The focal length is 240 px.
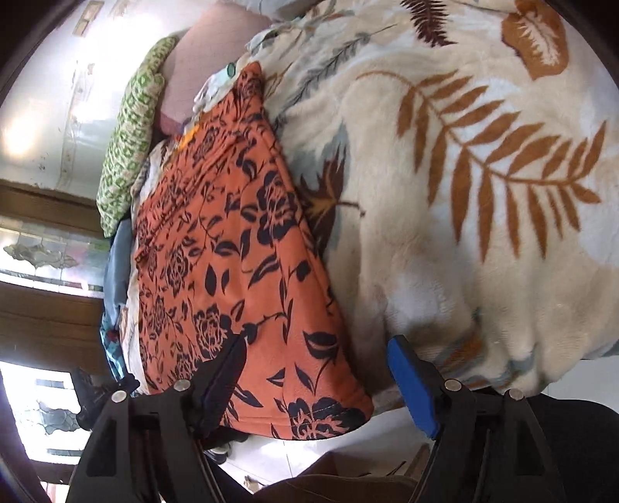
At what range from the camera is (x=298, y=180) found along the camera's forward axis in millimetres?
191

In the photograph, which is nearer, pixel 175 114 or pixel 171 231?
pixel 171 231

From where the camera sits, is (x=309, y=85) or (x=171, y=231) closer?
(x=309, y=85)

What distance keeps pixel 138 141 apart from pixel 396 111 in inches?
29.64

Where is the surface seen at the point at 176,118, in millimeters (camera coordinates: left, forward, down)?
(412, 515, -462)

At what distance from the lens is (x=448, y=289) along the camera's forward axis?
103 mm

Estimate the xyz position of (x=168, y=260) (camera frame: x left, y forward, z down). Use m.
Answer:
(0.228, 0.321, -0.018)

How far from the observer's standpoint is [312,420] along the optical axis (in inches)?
5.27

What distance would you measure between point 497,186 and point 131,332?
0.750 meters

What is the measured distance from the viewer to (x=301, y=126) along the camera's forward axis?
0.660 feet

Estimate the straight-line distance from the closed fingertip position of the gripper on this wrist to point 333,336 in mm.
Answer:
15

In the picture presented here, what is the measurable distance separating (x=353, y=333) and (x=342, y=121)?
15.5 cm

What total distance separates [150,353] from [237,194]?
1.151ft

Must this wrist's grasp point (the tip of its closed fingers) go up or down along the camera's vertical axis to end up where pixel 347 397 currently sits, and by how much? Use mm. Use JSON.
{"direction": "down", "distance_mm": 37}

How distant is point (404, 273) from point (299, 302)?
0.237 ft

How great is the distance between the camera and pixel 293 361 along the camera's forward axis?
5.96 inches

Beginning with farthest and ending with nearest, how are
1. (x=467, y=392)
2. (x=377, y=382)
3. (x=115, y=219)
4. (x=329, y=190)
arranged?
1. (x=115, y=219)
2. (x=329, y=190)
3. (x=377, y=382)
4. (x=467, y=392)

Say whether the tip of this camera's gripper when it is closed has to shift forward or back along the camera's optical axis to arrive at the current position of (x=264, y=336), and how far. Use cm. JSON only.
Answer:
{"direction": "forward", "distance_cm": 4.7}

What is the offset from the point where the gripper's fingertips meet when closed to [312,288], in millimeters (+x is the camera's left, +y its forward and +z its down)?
(2, 24, -26)

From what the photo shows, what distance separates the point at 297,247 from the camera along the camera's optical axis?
0.165 m

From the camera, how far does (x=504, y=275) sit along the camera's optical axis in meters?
0.090

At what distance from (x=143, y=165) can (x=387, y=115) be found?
0.813m

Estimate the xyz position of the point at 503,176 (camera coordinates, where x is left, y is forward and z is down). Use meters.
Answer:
(-0.103, 0.091, -0.052)

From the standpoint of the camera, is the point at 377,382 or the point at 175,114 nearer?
the point at 377,382

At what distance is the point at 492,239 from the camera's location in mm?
96

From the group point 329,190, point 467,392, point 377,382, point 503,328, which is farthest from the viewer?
point 329,190

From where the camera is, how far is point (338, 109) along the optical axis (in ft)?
0.520
